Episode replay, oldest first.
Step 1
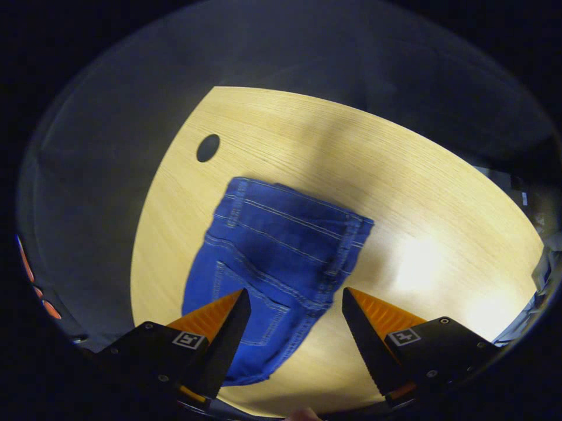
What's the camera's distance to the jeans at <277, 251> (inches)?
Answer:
Estimated at 7.5 in.
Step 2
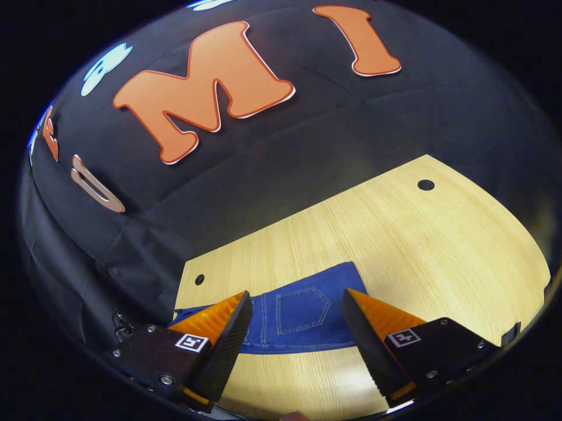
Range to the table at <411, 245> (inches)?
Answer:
13.1 in.
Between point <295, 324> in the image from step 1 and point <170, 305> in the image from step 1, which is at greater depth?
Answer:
It's point <170, 305> in the image from step 1.
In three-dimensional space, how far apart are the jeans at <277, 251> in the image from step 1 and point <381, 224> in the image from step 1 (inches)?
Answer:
roughly 4.3 in
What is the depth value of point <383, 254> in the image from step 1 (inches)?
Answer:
Maybe 6.0 in.
